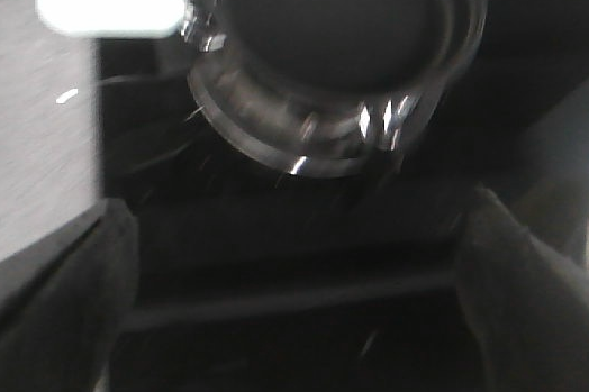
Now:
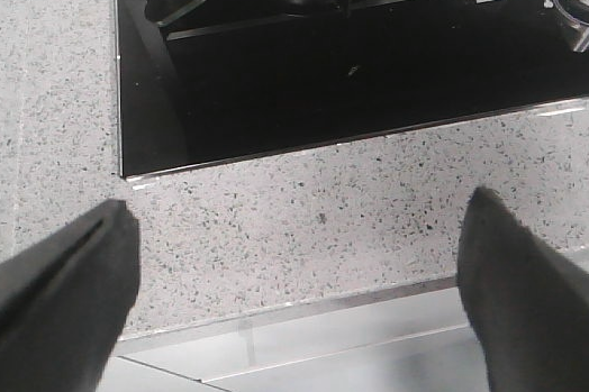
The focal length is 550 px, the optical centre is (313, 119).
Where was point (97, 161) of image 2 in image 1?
out of view
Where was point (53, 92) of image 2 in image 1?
hidden
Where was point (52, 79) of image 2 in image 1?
hidden
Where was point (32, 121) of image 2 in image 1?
hidden
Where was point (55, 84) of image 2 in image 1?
hidden
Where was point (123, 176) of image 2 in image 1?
out of view
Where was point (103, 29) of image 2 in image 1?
hidden
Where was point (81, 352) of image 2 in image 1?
on the gripper
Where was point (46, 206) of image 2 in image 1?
out of view
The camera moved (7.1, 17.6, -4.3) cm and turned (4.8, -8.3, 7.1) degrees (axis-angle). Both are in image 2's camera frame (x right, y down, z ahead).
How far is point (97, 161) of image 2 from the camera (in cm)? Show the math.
Match in image 1: out of view, so can't triangulate
Depth by eye ≈ 32.3 cm
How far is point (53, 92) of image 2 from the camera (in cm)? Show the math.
Match in image 1: hidden, so can't triangulate
Depth by eye ≈ 34.6 cm
